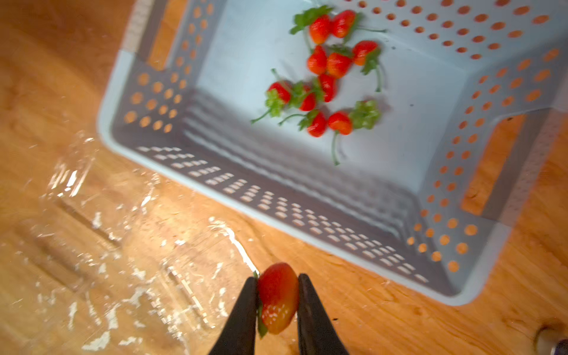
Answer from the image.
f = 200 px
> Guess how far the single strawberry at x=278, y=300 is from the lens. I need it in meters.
Somewhere near 0.078 meters.
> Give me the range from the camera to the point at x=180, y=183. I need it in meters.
I'd estimate 0.231 meters.
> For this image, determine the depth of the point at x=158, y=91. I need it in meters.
Around 0.180 meters.
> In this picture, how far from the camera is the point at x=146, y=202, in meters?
Around 0.233 meters.
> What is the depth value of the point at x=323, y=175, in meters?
0.222 meters, roughly.
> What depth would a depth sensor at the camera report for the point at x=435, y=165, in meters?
Roughly 0.210 meters from the viewpoint.
